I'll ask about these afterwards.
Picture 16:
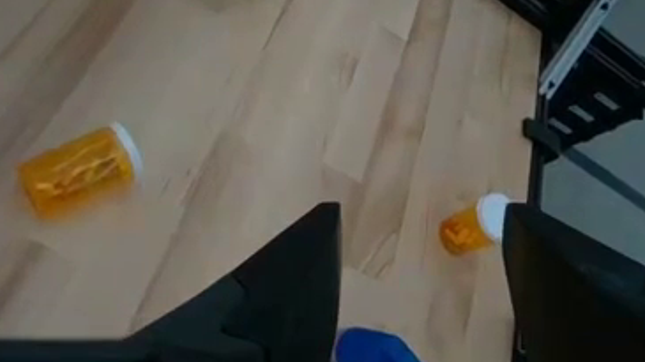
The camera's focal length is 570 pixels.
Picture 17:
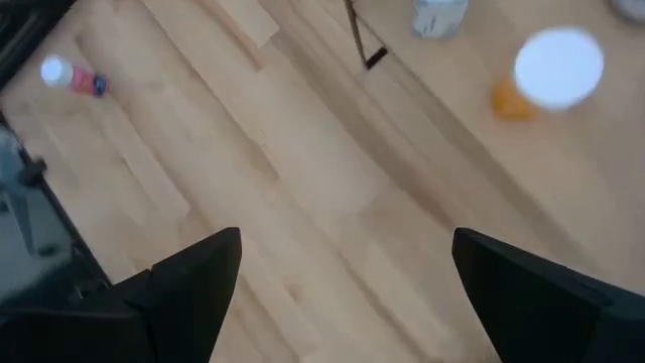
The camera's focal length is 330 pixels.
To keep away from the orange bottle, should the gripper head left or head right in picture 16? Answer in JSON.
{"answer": "right"}
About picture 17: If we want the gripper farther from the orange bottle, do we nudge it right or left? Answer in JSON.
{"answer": "left"}
